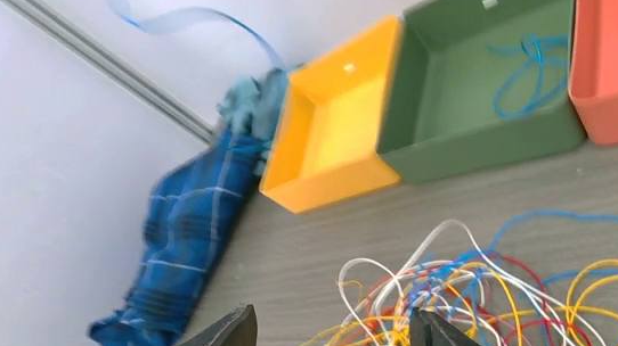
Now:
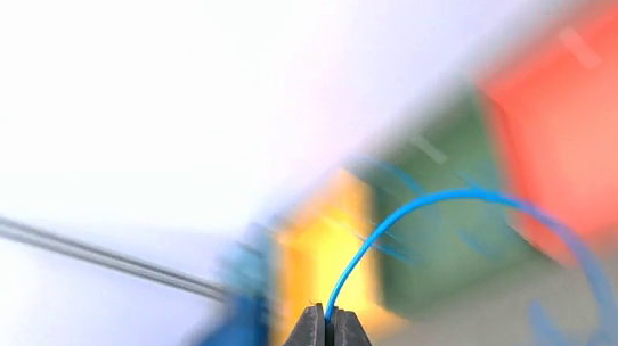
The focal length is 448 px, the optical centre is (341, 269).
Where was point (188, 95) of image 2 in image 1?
out of view
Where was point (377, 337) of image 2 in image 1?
[366, 199]
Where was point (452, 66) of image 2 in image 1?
out of view
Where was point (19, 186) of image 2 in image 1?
out of view
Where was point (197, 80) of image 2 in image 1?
out of view
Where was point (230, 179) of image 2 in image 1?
out of view
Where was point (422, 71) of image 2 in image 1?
out of view
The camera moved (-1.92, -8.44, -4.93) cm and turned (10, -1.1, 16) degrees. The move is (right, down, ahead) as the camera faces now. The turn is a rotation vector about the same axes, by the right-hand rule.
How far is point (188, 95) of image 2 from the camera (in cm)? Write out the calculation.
In image 1: out of view, so can't triangulate
Depth ≈ 59.8 cm
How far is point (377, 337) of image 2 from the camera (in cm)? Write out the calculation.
In image 1: (366, 199)
Lens distortion: small
Corrected for the turn = (366, 199) rotated by (-10, 1.1, -16) degrees = (365, 271)
Disparity in y = 271 - 337 = -66 px
Pixels from centre = 271 - 269 = 2 px
Depth = (focal length × move down - pixels from centre × move ahead) / disparity = (448 × (-8.44) - 2 × (-4.93)) / (-66) = (-3781.12 - (-9.86)) / (-66) = -3771.26 / (-66) = 57.1 cm
